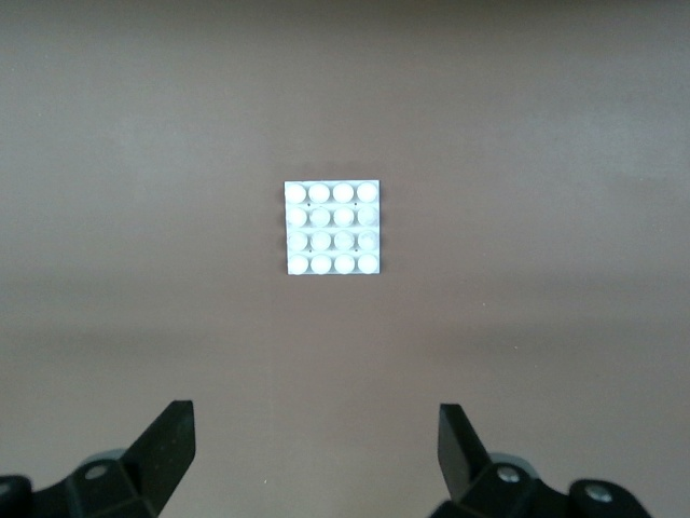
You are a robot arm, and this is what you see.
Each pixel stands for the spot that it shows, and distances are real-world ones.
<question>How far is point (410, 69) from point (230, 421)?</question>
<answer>0.558 metres</answer>
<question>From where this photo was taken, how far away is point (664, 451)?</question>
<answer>0.607 metres</answer>
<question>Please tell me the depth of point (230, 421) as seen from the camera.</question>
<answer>0.622 metres</answer>
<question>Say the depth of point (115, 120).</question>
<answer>0.560 metres</answer>
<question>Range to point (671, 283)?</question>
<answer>0.571 metres</answer>
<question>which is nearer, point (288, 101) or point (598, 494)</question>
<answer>point (598, 494)</answer>
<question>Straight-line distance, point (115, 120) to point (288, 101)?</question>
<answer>0.236 metres</answer>
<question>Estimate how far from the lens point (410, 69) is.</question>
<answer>0.539 metres</answer>
